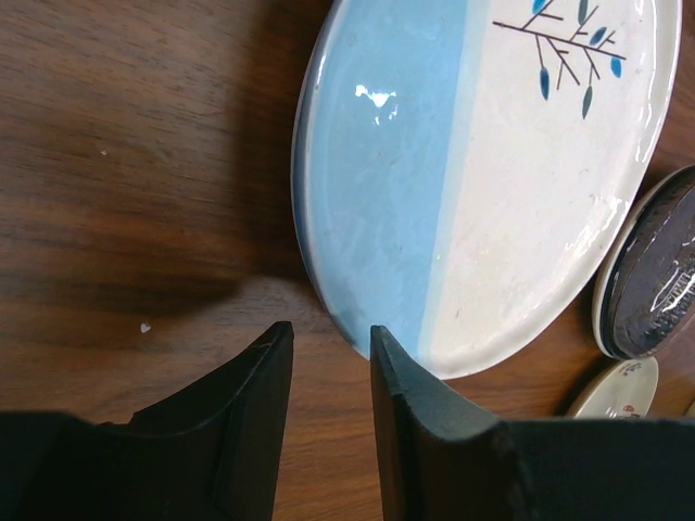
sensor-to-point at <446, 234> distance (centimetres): 17.6
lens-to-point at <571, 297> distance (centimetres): 23.6
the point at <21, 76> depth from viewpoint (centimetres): 11.0
